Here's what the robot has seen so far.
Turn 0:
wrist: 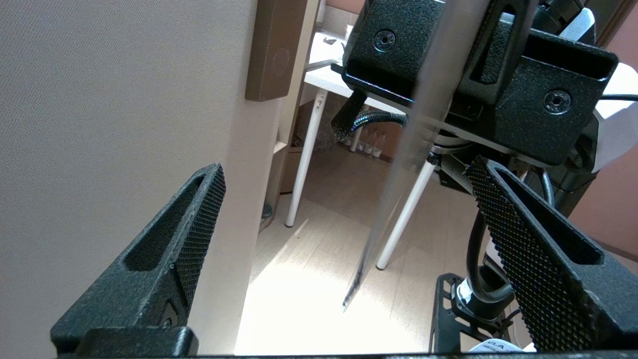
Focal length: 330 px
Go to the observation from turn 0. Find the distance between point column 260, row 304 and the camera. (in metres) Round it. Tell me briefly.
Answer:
Depth: 1.20 m.
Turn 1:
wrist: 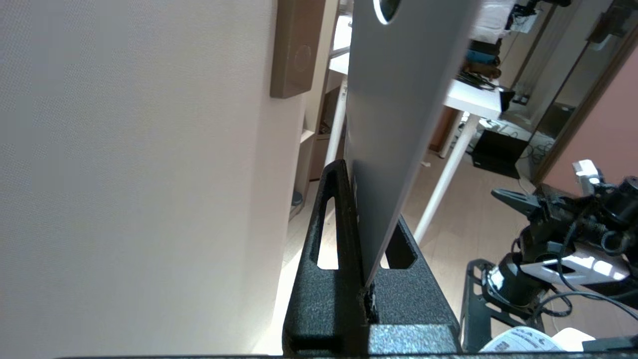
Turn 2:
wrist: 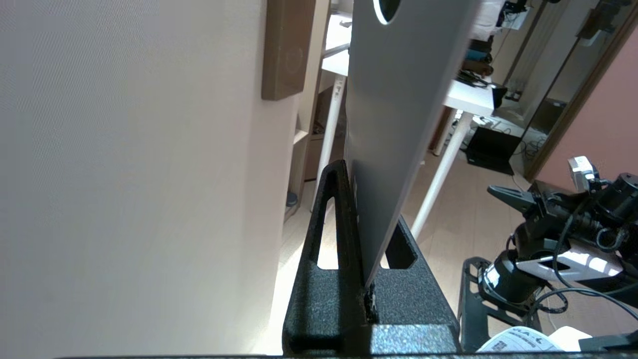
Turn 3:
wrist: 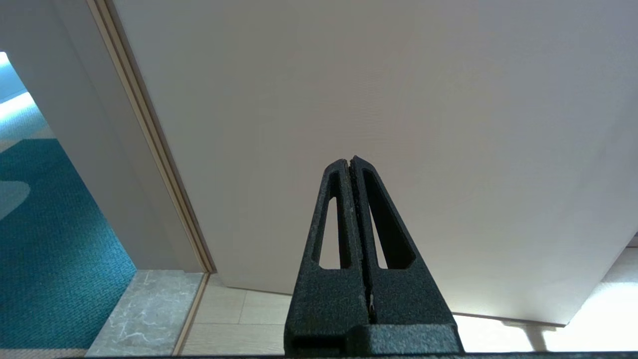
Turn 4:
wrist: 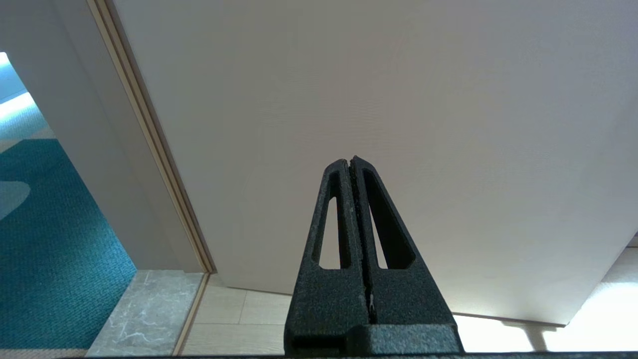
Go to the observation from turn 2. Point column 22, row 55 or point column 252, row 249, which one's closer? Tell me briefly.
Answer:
point column 22, row 55
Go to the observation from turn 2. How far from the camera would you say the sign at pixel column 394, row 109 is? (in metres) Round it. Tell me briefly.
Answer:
Roughly 0.07 m.
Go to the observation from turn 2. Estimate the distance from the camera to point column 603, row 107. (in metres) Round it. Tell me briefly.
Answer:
1.75 m.
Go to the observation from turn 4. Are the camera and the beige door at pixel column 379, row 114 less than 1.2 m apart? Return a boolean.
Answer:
True
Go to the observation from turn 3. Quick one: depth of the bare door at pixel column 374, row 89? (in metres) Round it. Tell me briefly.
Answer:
Somewhere near 0.55 m.
